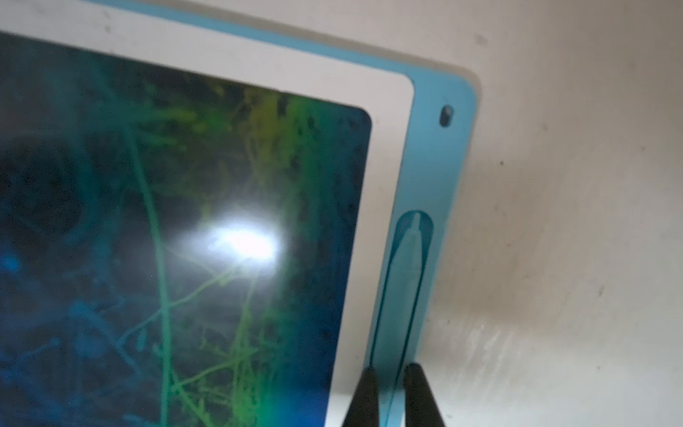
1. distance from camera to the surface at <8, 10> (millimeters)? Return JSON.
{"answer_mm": 78}
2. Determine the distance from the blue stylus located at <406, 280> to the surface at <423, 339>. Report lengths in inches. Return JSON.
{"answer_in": 1.0}
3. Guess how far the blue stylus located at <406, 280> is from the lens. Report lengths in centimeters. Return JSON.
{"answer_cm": 9.5}
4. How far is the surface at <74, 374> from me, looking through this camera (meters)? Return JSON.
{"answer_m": 0.106}
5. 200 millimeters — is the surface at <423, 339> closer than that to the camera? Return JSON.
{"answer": true}
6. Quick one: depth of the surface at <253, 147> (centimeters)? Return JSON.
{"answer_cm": 8.2}
